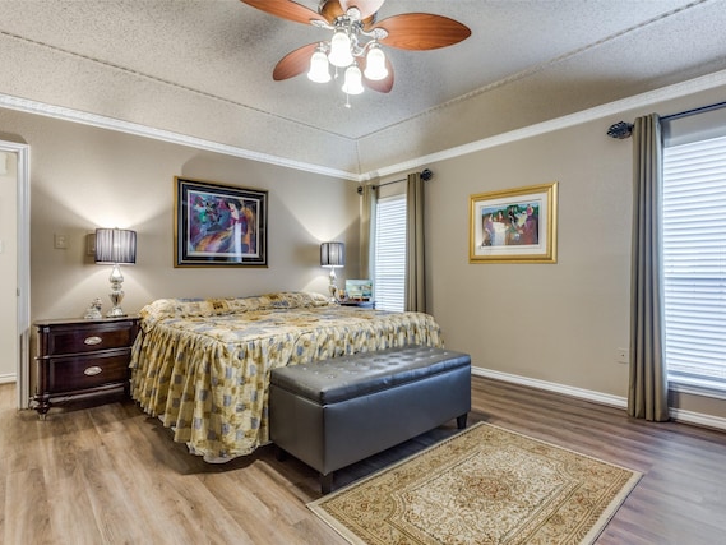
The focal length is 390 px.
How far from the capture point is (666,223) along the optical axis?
2969mm

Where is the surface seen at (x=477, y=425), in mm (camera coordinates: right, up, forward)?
(854, -1134, 2845)

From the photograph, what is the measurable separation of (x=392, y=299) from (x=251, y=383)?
10.3 ft

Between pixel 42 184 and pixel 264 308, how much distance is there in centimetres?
213

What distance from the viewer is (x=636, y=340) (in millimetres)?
3000

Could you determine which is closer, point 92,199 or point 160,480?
point 160,480

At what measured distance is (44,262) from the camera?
339 centimetres

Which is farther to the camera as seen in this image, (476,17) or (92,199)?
(92,199)

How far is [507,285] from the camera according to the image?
4.00 meters

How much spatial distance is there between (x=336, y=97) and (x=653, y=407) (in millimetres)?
3764

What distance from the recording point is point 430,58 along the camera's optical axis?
296cm

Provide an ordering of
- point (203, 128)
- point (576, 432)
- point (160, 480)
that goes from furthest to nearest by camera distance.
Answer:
point (203, 128) > point (576, 432) > point (160, 480)

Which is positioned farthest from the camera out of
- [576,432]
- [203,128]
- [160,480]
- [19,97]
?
[203,128]

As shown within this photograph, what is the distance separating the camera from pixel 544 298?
3.70 metres

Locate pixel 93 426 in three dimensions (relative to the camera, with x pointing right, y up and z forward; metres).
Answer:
(-1.96, -1.13, 2.93)

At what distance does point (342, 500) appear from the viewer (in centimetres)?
194

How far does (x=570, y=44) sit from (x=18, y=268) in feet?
15.1

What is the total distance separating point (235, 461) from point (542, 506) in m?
1.73

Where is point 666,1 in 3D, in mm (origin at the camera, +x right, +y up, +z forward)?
(1857, 1652, 2298)

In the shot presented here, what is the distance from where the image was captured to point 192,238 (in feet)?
13.6

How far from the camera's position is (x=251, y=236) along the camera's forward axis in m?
4.57

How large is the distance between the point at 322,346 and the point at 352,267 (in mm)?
2983

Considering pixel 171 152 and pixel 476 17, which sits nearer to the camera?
pixel 476 17
